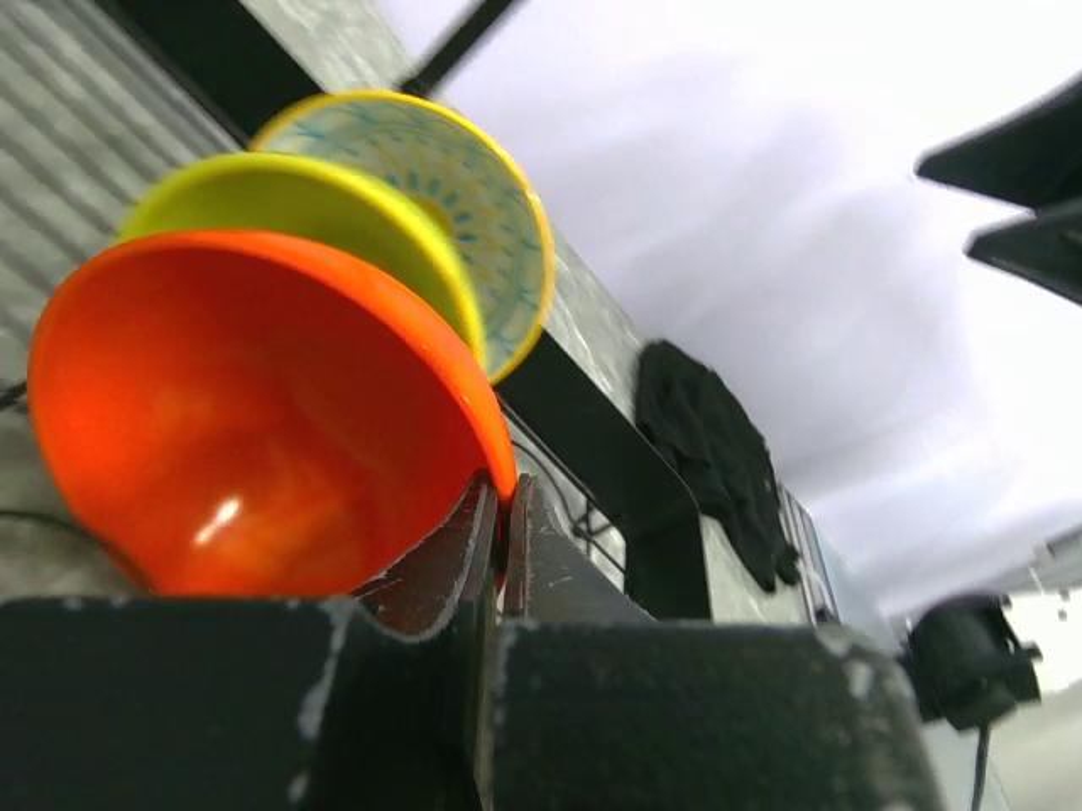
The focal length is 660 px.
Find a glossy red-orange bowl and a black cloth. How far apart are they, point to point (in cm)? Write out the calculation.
Glossy red-orange bowl: pixel (261, 418), depth ≈ 17.4 cm
Black cloth: pixel (688, 414), depth ≈ 59.7 cm
Difference across the image ≈ 20.8 cm
Depth difference = 59.7 - 17.4 = 42.3 cm
Total distance = √(difference across the image² + depth difference²) = √(20.8² + 42.3²) = 47.1 cm
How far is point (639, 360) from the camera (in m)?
0.651
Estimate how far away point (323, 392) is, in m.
0.171
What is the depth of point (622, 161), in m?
0.669
